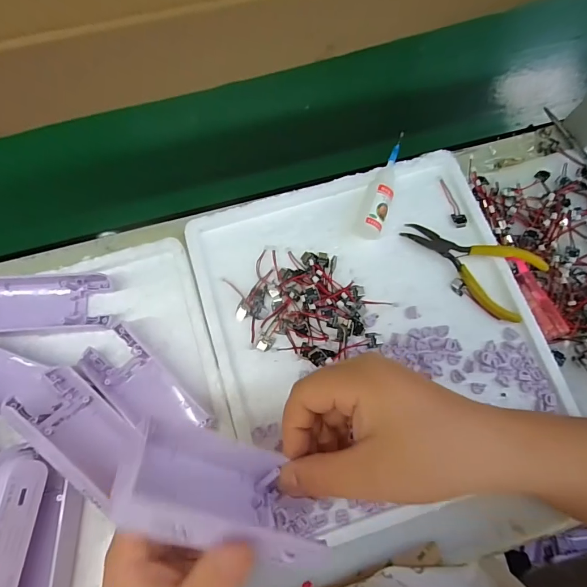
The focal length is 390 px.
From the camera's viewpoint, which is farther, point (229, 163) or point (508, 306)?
point (229, 163)

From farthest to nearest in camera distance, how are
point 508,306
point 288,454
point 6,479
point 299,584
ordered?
1. point 508,306
2. point 299,584
3. point 6,479
4. point 288,454

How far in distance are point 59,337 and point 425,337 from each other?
0.298 meters

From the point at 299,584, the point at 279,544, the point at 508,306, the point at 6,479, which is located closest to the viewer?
the point at 279,544

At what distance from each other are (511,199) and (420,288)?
0.136m

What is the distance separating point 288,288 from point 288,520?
0.174 meters

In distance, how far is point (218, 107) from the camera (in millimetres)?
393

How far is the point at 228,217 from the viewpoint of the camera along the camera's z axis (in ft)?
1.141

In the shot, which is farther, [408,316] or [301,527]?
[408,316]

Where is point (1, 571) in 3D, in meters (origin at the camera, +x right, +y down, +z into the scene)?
(-0.179, 0.171, 0.242)

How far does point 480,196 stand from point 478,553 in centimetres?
29.8

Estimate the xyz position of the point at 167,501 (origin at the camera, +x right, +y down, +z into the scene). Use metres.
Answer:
(-0.052, 0.086, 0.163)

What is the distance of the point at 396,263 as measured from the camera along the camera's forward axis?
0.340m

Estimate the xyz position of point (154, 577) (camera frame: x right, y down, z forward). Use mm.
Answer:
(-65, 133, 184)

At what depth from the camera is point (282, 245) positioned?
13.51 inches

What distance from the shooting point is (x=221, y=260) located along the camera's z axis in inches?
13.28

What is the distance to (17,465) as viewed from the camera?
254 millimetres

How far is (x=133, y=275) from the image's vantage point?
0.338m

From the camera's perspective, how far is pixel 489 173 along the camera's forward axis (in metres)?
0.386

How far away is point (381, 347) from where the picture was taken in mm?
318

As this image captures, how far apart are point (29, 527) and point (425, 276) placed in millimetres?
339

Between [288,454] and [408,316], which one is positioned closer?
[288,454]

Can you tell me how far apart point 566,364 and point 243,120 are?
0.374 meters
